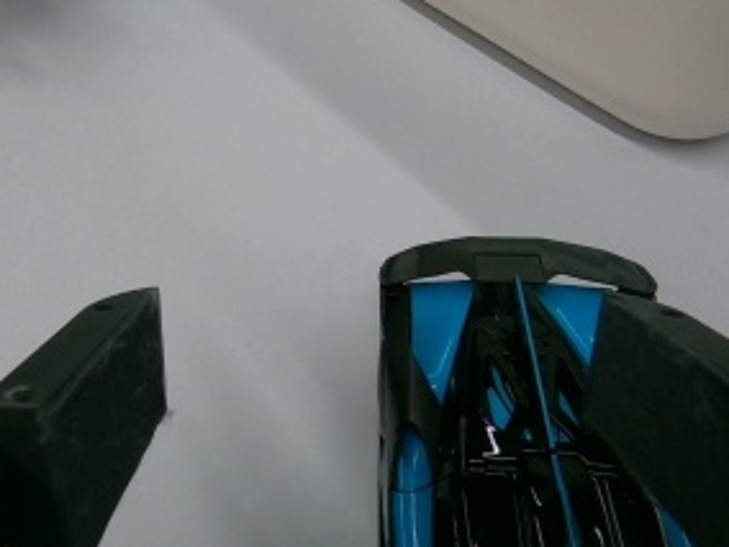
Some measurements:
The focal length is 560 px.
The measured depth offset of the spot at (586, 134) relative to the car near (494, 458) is 12.5cm.
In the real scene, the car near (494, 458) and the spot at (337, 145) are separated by 15.1cm, point to point.
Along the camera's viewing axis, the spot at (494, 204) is 21.1cm out.
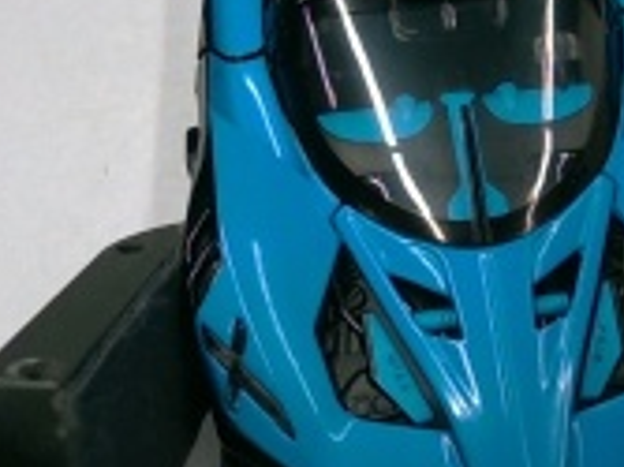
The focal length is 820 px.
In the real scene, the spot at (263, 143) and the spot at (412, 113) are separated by 1.6cm, point to point.
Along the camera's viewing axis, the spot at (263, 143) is 8.8cm out.
